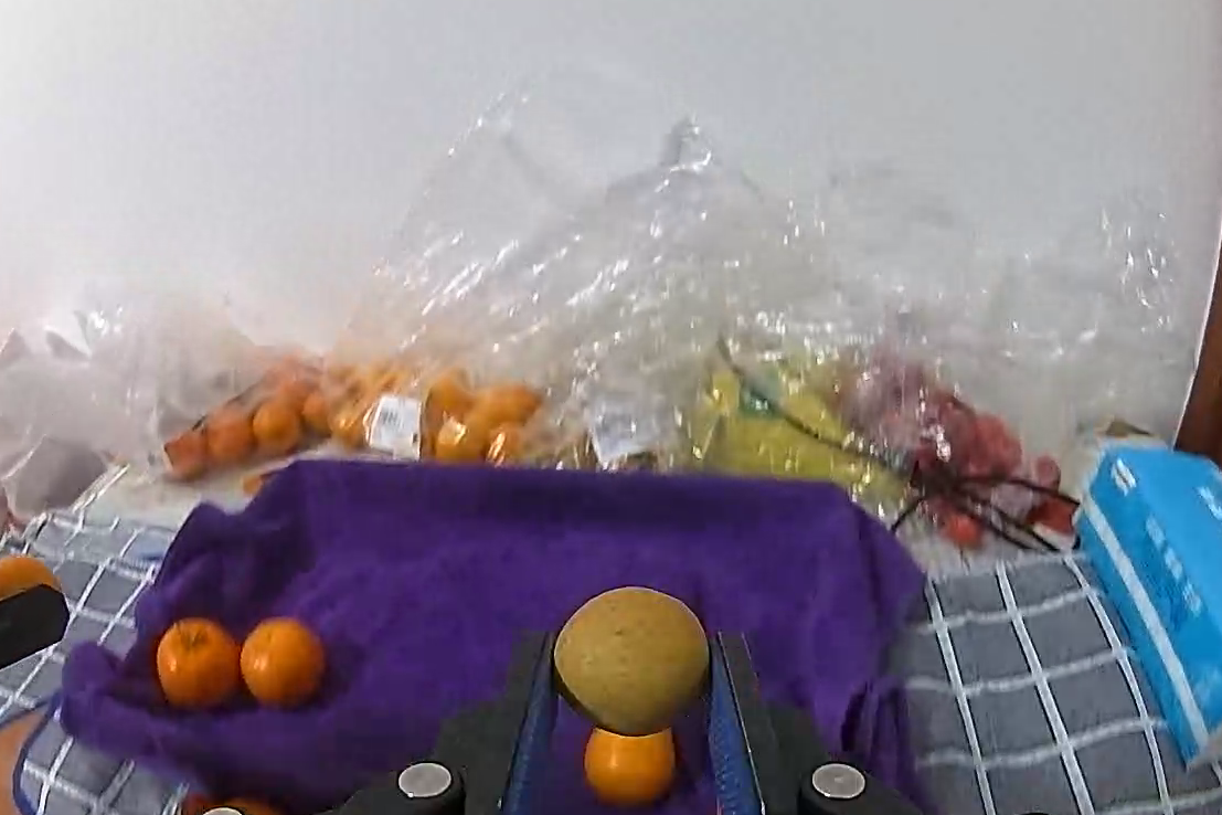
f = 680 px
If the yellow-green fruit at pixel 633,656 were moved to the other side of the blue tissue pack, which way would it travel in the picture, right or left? Right.
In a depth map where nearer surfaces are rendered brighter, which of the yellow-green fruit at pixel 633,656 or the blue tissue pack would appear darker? The blue tissue pack.
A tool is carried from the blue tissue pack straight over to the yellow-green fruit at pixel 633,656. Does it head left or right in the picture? Left.
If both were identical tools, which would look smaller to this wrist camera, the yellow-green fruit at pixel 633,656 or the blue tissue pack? The blue tissue pack.
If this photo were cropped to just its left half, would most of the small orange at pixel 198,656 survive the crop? Yes.
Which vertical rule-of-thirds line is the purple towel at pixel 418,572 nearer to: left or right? Left.
